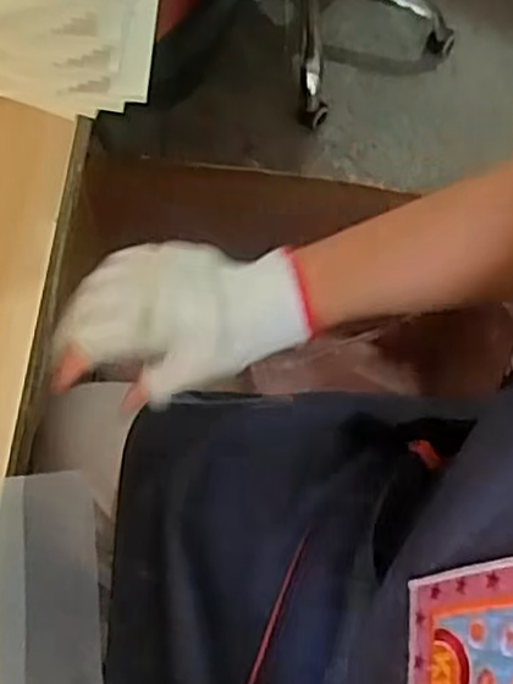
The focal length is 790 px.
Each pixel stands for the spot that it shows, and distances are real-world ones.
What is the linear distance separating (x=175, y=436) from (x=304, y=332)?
137mm

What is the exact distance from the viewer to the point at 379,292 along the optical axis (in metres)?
0.485

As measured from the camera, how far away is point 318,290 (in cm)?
48.9

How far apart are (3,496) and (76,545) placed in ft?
0.168

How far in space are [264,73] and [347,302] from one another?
123.4 centimetres

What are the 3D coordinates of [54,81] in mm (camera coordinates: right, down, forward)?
(-142, -183, 542)

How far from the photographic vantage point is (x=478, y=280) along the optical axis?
0.473m

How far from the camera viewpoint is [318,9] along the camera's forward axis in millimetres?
1733

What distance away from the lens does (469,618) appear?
0.977 feet

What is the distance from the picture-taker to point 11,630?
1.353ft

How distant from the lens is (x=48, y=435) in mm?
569

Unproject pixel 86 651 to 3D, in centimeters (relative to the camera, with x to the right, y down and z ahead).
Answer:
(-9.3, 16.8, 42.3)

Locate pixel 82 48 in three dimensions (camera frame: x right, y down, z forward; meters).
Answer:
(-0.115, -0.194, 0.511)

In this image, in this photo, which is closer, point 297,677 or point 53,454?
point 297,677

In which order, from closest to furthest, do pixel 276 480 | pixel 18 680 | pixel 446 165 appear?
pixel 18 680, pixel 276 480, pixel 446 165

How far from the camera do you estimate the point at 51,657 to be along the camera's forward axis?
413mm

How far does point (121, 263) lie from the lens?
1.579 feet

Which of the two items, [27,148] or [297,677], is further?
[27,148]

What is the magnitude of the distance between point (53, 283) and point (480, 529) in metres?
0.345

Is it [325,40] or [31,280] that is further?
[325,40]

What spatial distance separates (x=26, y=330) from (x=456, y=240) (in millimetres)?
268

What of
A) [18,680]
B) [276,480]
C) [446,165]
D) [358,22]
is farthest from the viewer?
[358,22]

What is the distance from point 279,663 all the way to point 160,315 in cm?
23.4
